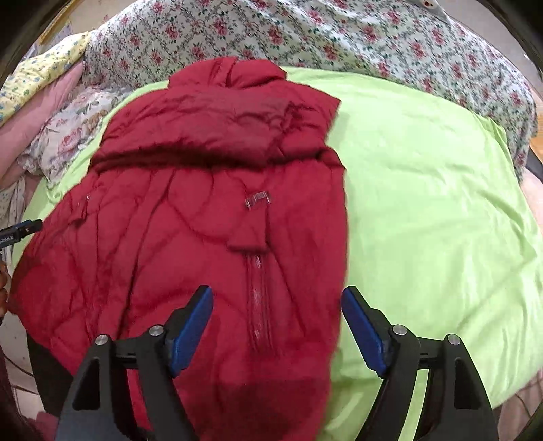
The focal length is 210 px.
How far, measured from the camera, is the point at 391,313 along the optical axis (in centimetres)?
15.1

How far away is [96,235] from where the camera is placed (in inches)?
8.02

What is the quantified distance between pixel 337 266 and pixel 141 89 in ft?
2.38

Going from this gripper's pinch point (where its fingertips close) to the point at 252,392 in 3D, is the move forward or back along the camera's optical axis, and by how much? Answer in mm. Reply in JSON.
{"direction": "back", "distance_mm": 22}

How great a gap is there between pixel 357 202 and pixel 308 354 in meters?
0.17

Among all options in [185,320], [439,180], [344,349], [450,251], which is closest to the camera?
[185,320]

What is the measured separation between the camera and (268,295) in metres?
0.15

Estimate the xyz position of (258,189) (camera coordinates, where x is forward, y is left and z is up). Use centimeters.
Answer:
(22.3, 1.8, 4.6)

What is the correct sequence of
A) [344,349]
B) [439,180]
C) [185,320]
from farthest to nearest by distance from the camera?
[439,180] > [344,349] > [185,320]

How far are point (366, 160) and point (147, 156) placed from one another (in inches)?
12.12

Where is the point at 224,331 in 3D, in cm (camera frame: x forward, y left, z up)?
(14.2, 3.8, -7.5)

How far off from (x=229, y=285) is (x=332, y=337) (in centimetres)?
9.1

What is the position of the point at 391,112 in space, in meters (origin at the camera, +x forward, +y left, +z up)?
(0.322, -0.234, 0.242)

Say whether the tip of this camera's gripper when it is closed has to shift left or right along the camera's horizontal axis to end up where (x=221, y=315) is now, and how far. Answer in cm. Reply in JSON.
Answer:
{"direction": "left", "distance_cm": 4.3}

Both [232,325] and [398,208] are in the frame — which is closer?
[232,325]

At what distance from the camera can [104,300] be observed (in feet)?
0.55

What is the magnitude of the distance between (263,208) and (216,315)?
0.11 m

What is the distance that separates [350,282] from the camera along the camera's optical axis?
17.1 centimetres

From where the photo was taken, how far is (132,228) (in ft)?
0.68

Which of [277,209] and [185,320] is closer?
[185,320]

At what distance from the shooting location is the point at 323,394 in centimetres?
9.8

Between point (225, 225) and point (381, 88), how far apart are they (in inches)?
19.03

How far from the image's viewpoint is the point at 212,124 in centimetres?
23.4

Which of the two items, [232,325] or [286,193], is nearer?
[232,325]

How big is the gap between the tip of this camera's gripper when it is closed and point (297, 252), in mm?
38

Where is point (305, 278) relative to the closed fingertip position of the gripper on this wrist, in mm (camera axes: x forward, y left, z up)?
(14, -20, 4)

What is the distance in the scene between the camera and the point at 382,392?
0.04 metres
